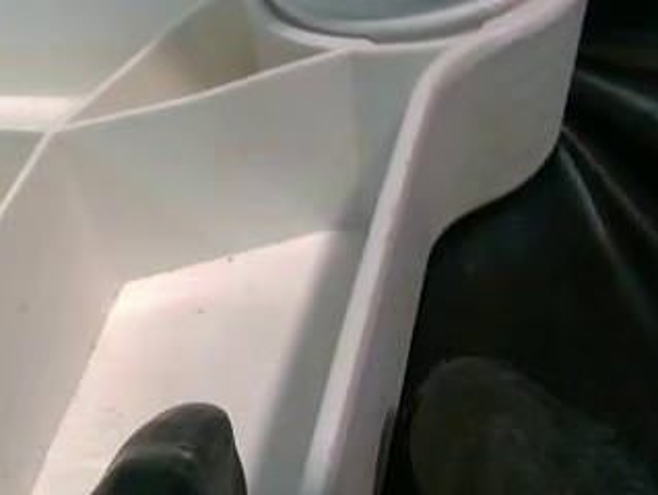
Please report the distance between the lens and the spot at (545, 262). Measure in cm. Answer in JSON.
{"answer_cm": 14.8}
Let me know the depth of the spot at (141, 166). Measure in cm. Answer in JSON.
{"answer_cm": 13.6}
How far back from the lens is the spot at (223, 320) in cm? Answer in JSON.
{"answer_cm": 13.9}
